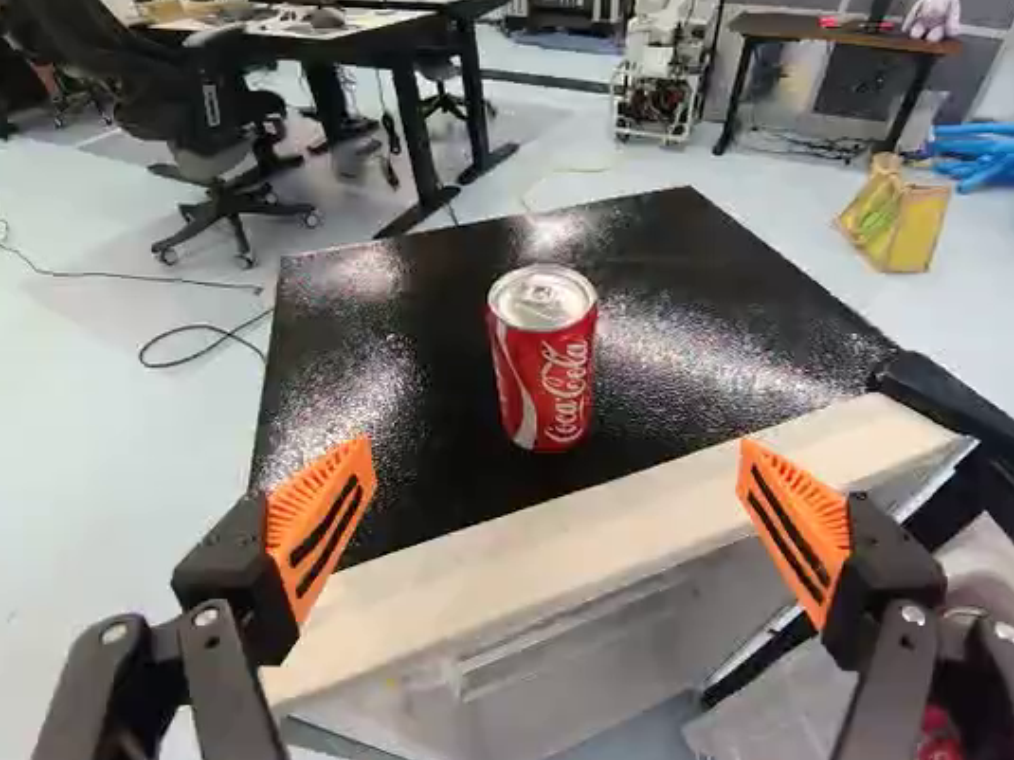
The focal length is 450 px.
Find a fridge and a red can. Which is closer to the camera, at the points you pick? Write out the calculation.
Fridge: at (438, 298), depth ≈ 39.8 cm
Red can: at (543, 361), depth ≈ 23.0 cm
Comparison: 23.0 < 39.8
Answer: red can
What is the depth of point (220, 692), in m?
0.088
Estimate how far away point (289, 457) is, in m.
0.281
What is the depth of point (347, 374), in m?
0.333
